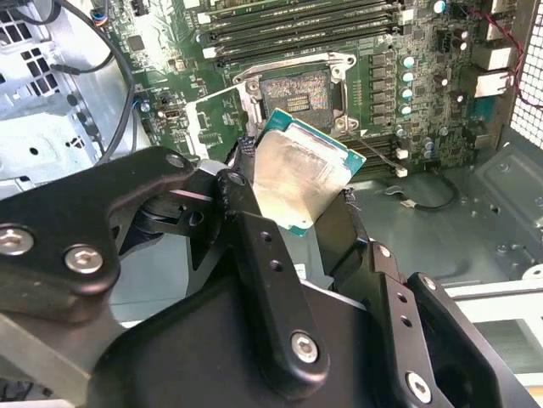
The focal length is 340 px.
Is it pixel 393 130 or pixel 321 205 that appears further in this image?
pixel 393 130

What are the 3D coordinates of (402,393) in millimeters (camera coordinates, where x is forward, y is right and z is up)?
(63, 25, -36)

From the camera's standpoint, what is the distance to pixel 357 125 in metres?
0.30

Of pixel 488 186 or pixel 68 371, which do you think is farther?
pixel 488 186

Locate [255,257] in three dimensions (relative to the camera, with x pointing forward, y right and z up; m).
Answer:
(0.077, -0.003, -0.013)

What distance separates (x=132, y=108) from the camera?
11.90 inches

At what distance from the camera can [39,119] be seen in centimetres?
22.1

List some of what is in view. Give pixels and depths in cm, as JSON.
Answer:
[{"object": "cpu", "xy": [302, 165], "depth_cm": 14.2}]

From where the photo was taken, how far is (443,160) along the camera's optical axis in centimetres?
32.5

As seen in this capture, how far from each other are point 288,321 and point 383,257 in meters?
0.06

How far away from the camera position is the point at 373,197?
0.33 metres

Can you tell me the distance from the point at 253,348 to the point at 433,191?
292mm

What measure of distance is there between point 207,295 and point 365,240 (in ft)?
0.24

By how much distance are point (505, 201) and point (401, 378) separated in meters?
0.23

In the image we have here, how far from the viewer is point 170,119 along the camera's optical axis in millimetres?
305

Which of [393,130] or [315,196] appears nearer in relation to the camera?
[315,196]

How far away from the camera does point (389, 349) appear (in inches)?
2.87

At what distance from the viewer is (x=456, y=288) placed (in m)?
0.22
